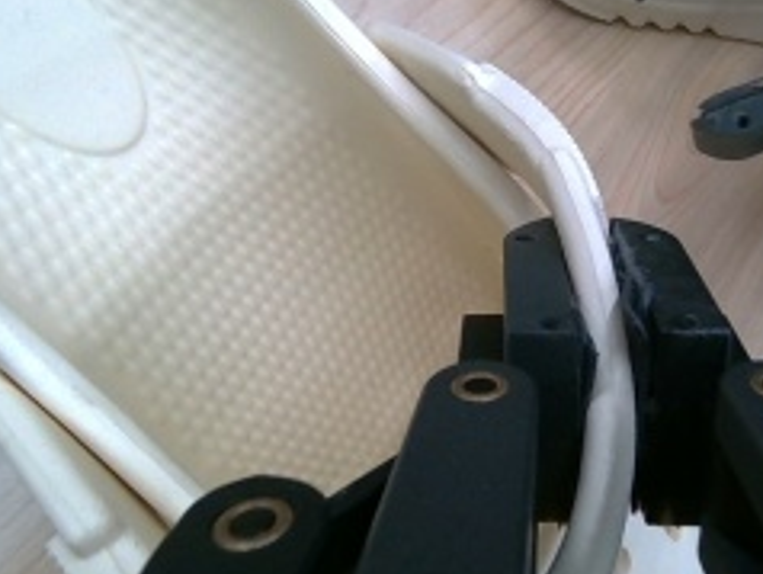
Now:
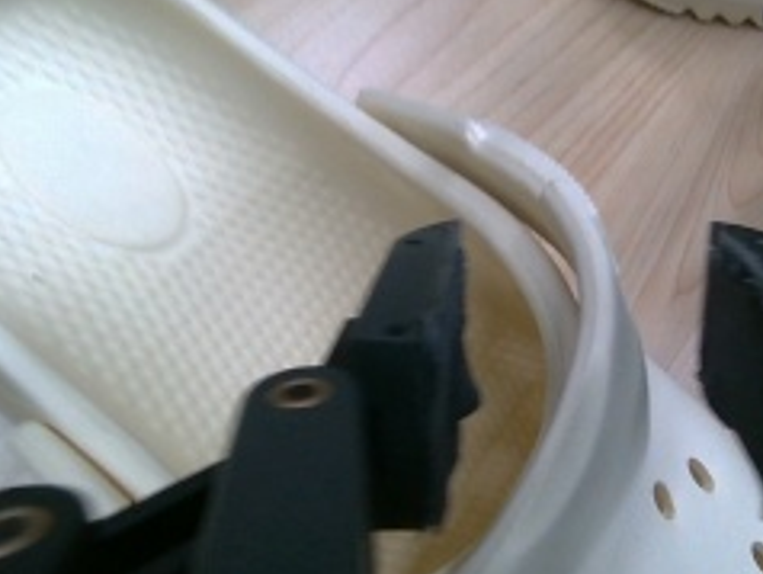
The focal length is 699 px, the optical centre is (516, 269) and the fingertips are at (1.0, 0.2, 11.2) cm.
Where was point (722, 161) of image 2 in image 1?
[650, 159]
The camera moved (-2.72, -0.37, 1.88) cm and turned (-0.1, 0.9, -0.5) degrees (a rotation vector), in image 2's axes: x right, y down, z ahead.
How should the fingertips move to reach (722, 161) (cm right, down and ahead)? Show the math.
Match in image 1: (650, 159)
Lens distortion: small
With the camera's turn undone = (650, 159) rotated by (0.1, -0.9, 0.5) degrees = (640, 159)
Disparity in x = 640 - 722 = -82 px
Pixels from centre = 640 - 516 = 124 px
Depth = (focal length · move right - pixels from centre · move ahead) / disparity = (699 · (-2.72) - 124 · 1.88) / (-82) = (-1901.28 - 233.12) / (-82) = -2134.4 / (-82) = 26.0 cm
Right of the camera = (x - centre x) · depth / focal length = (722 - 516) · 26.0 / 699 = 7.7 cm
Down from the camera = (y - centre y) · depth / focal length = (161 - 269) · 26.0 / 699 = -4.0 cm
Offset = (right, down, depth) - fingertips = (7.7, -4.0, 26.0) - (1.0, 0.2, 11.2) = (6.7, -4.2, 14.8) cm
Between the fingers? no
